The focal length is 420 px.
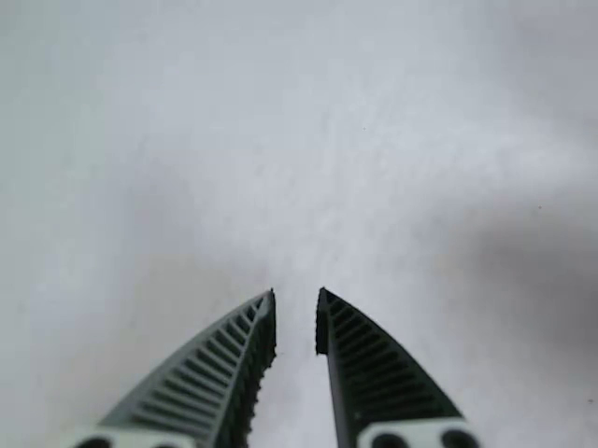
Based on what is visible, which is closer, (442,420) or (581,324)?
(442,420)

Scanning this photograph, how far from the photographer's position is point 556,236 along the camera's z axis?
0.555ft

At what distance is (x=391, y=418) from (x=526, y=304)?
0.108 m

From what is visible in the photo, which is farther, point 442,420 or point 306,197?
point 306,197

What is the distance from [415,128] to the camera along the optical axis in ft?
0.629

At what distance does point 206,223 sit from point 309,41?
4.21 inches

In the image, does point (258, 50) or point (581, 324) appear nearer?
point (581, 324)

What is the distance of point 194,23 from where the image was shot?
0.228 meters

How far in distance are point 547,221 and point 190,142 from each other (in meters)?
0.158

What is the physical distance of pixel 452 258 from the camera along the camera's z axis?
0.558 feet

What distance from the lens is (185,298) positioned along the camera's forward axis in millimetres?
176

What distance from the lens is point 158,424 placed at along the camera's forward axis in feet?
0.257

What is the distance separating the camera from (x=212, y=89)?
211 mm

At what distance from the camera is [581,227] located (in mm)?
170

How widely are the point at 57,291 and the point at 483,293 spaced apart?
0.175 metres

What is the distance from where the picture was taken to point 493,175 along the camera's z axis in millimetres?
180

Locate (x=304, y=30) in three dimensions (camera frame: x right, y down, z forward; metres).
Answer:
(0.007, -0.096, 0.218)

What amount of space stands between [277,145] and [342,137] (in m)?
0.030

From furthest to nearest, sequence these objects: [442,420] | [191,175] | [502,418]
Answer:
[191,175], [502,418], [442,420]

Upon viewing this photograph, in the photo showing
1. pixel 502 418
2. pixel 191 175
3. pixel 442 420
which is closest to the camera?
pixel 442 420

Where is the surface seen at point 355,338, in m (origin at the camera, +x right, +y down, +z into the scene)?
(0.016, 0.030, 0.106)

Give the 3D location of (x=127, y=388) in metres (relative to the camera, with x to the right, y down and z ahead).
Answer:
(-0.063, 0.066, 0.165)

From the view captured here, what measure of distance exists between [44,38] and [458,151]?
0.736ft
